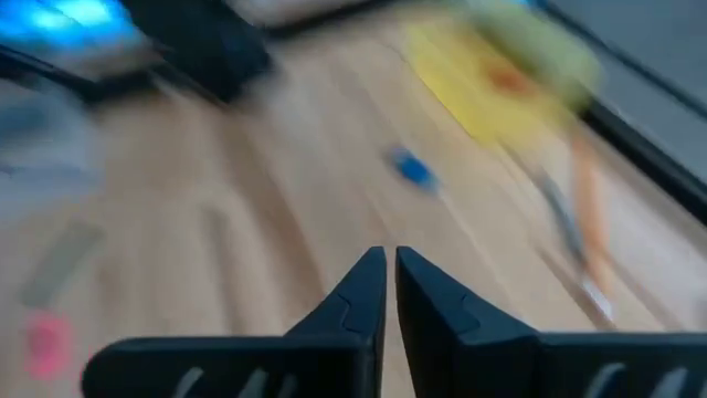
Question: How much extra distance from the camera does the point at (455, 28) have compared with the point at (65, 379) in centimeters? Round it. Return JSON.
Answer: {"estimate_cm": 17}

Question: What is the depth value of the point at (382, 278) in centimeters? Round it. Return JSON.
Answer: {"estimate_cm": 8}

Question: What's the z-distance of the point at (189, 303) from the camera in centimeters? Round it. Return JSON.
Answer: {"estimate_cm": 31}

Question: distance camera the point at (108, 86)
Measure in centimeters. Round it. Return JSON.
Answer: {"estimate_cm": 46}

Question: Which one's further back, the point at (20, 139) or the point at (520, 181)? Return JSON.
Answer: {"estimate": "point at (20, 139)"}

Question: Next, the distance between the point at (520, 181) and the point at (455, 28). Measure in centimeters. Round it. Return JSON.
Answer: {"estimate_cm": 23}

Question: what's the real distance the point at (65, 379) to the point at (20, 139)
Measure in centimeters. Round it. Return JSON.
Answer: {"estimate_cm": 31}

